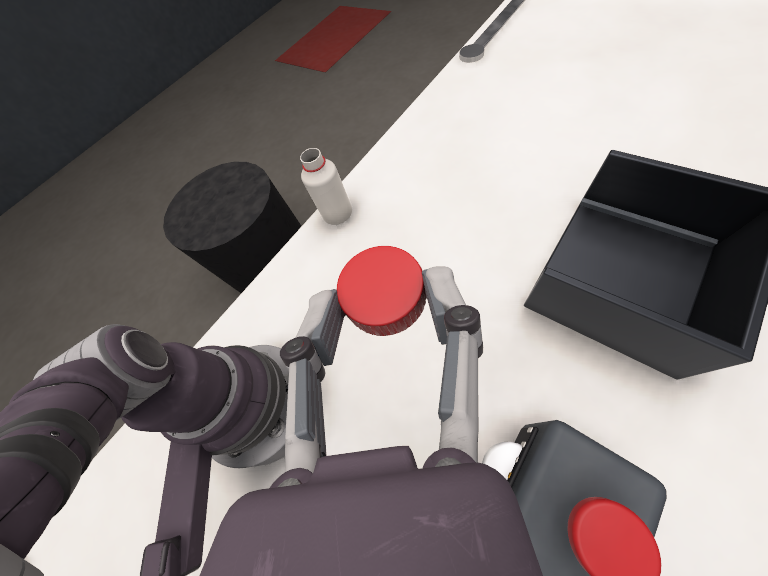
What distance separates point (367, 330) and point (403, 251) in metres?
0.041

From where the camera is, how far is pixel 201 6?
286.0 cm

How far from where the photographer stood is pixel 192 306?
1.664m

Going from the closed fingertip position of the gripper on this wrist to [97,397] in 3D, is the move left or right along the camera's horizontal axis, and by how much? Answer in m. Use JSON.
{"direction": "left", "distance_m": 0.188}

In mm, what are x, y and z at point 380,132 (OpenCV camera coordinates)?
(-24, -1073, 2044)

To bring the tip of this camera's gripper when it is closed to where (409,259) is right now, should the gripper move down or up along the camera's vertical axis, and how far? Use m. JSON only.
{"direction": "up", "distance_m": 0.023}

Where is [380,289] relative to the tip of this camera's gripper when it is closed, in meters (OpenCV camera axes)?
(-0.001, -0.009, 0.007)

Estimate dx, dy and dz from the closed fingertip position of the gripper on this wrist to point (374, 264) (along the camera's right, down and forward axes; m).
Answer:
(-0.004, -0.021, 0.013)

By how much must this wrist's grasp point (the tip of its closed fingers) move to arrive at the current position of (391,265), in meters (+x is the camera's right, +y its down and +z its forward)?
(0.005, -0.020, 0.011)

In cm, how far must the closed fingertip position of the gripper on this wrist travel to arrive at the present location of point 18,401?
23.1

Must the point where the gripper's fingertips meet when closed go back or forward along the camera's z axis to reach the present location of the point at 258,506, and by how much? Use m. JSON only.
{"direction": "back", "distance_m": 0.075}

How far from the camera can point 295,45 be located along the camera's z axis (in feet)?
9.273

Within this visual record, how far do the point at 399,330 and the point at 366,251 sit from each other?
1.65 inches

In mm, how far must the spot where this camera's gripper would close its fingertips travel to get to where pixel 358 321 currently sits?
12

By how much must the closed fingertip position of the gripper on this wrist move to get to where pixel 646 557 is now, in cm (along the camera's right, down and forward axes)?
(17.3, 16.7, 6.5)

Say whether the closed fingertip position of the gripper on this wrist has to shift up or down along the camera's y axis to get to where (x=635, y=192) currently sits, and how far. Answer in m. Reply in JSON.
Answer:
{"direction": "up", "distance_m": 0.158}

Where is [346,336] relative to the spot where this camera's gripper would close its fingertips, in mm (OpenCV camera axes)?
(-63, 73, 373)

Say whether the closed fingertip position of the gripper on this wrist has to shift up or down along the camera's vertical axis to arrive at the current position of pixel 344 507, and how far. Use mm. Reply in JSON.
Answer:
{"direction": "down", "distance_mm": 27}

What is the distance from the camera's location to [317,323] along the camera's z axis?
0.118 meters

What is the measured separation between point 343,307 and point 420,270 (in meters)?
0.039
